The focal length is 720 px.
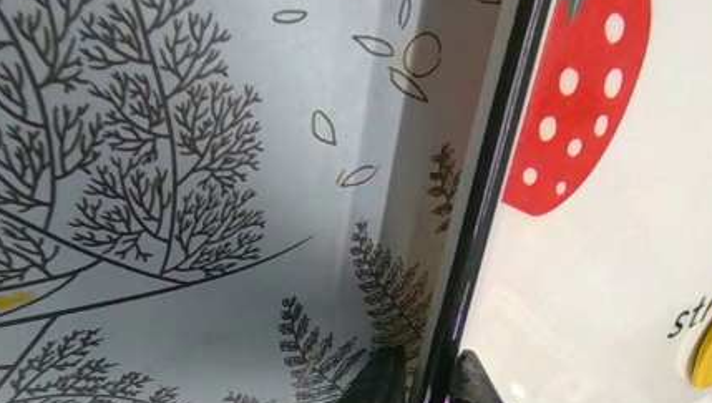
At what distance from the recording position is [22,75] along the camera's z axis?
8.3 cm

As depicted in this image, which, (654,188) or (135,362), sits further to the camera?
(654,188)

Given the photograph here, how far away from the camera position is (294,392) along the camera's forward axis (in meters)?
0.136

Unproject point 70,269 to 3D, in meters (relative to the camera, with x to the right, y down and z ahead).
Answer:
(-0.037, 0.009, 0.098)

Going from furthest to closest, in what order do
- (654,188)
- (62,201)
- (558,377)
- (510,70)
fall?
(558,377)
(654,188)
(510,70)
(62,201)

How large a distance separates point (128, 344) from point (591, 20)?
9.5 cm

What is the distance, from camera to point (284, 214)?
0.113m

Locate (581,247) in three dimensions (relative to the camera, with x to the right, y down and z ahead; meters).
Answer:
(0.054, 0.011, 0.165)

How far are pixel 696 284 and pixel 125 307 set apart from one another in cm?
17.7

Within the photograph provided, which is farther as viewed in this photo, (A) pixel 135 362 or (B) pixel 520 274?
(B) pixel 520 274

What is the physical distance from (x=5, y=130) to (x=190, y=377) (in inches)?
2.03

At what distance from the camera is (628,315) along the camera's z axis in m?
0.198

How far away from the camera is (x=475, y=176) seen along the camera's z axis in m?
0.127

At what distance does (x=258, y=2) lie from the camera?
0.094 m

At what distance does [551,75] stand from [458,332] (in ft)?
0.178

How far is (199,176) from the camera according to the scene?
102 mm

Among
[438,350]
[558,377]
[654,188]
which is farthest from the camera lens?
[558,377]

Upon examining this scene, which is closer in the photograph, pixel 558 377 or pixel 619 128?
pixel 619 128

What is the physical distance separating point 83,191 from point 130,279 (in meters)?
0.016

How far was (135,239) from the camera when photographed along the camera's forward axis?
101 millimetres

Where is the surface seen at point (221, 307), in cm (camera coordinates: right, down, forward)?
(-2.1, 1.7, 11.5)

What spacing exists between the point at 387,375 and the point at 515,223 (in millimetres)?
45

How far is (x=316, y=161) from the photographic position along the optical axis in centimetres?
11.2
